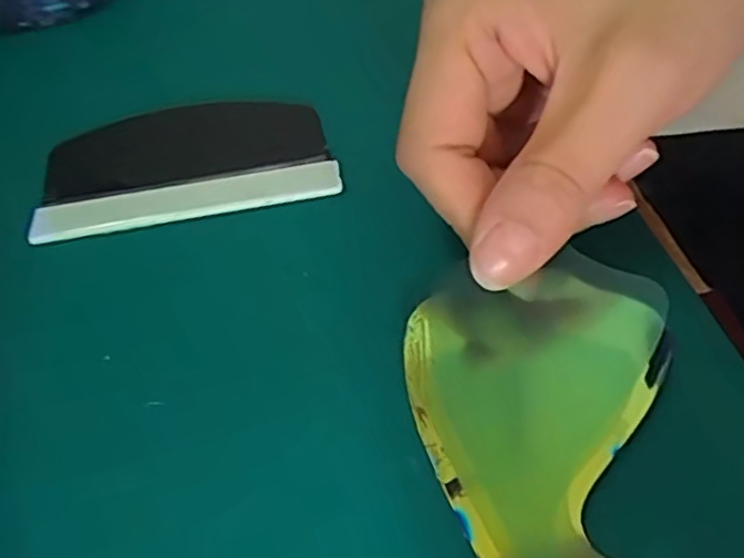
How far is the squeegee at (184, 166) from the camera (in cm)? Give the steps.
Opposite edges: (31, 217), (339, 165)
True size ≈ 10.1 cm
Size in the image = √((339 - 31)² + (217 - 165)²) = 312 px
Focal length ≈ 710 px
Distance from the camera = focal length × true size / size in the image = 710 × 10.1 / 312 = 23.0 cm
